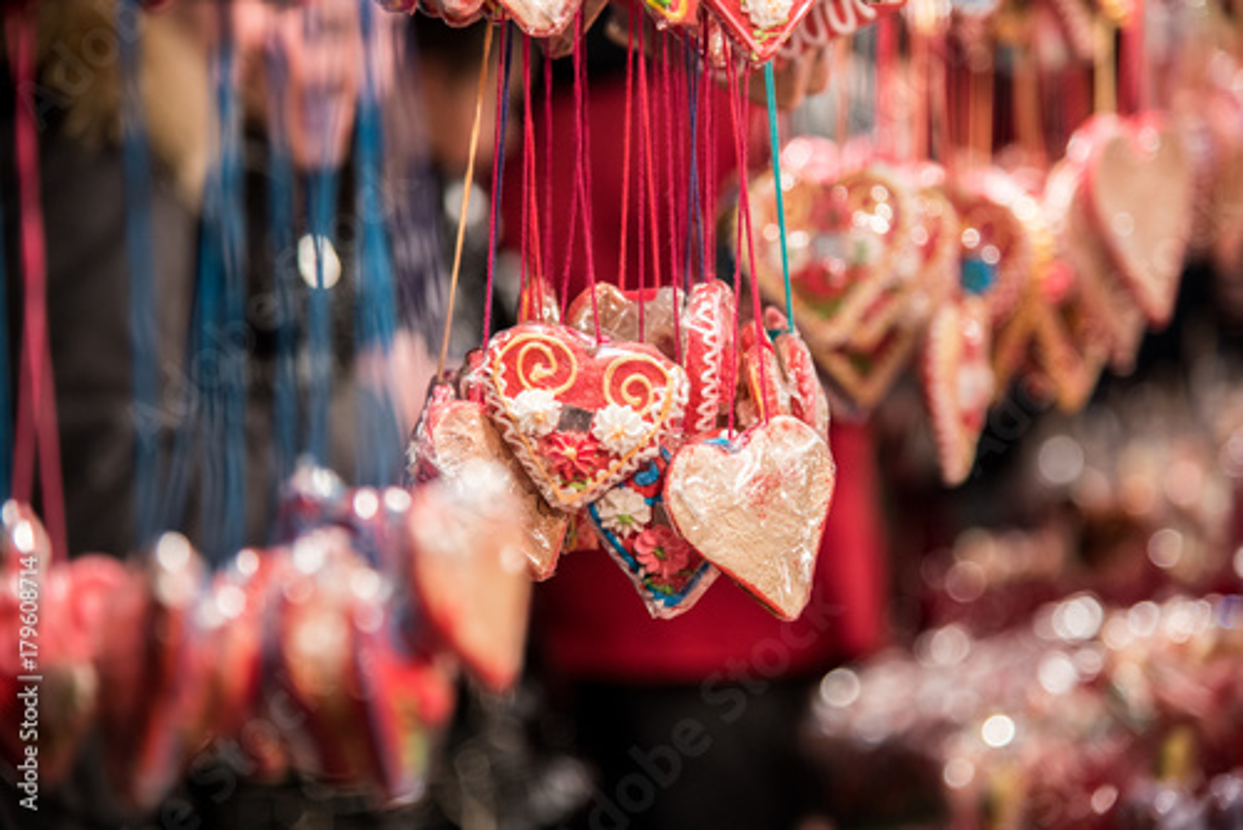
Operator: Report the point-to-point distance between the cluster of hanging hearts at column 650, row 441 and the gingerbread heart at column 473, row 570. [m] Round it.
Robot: 0.10 metres
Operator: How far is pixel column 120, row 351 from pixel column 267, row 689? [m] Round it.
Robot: 0.40 metres
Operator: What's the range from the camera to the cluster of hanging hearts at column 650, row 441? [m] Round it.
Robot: 0.97 metres
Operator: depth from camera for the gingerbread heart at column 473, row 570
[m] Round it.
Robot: 0.96 metres
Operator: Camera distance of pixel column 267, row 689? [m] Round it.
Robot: 0.98 metres
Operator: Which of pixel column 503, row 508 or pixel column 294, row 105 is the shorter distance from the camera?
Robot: Pixel column 503, row 508
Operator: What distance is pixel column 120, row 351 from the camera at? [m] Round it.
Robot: 1.31 metres
